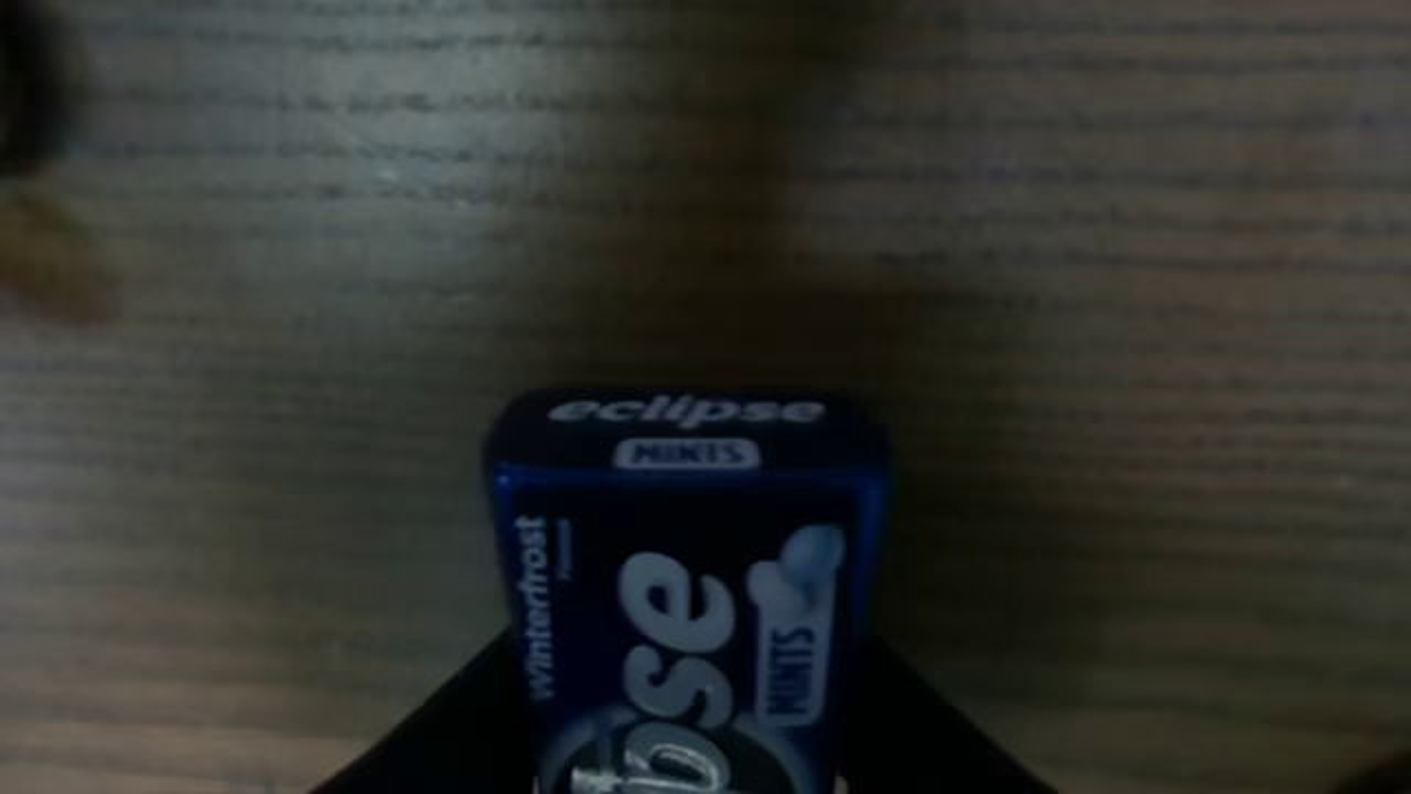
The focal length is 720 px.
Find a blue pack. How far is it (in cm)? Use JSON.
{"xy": [688, 497], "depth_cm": 6.4}
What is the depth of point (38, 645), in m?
0.10
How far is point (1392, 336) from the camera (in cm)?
8.2
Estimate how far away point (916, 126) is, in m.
0.07
